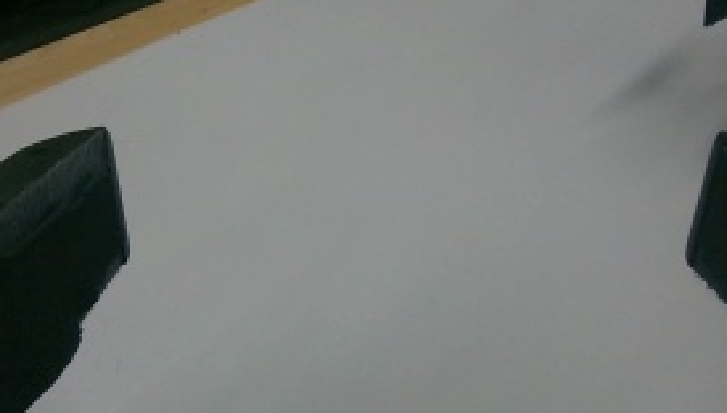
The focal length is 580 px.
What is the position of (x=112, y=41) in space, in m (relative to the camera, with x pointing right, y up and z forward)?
(-0.206, 0.136, 0.461)

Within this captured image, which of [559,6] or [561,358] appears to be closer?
[561,358]

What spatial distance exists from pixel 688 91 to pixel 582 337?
0.711ft

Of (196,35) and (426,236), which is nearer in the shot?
(426,236)

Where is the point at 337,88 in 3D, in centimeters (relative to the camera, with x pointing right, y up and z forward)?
(-1.7, 7.7, 37.3)

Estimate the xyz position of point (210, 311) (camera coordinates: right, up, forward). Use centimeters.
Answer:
(-6.6, -4.5, 25.0)

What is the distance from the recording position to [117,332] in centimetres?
24.3

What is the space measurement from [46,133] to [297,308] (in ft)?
0.677

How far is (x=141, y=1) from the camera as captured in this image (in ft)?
6.272

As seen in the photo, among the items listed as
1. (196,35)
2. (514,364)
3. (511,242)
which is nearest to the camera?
(514,364)

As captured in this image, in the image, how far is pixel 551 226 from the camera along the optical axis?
0.925 ft

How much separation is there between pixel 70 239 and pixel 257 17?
0.407m

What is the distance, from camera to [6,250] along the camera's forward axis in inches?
2.50

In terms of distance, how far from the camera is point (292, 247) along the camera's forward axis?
27.5 cm

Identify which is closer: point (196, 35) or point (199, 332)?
point (199, 332)

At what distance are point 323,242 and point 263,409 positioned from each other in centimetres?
8.5

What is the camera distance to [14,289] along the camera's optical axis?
64 mm

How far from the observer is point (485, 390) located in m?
0.223

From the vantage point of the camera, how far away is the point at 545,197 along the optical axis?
0.975ft

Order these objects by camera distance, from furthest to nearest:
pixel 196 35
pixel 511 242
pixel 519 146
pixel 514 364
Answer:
pixel 196 35 → pixel 519 146 → pixel 511 242 → pixel 514 364

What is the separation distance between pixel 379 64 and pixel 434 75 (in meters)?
0.040

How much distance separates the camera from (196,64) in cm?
39.7

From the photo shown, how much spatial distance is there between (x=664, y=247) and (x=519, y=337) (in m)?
0.092
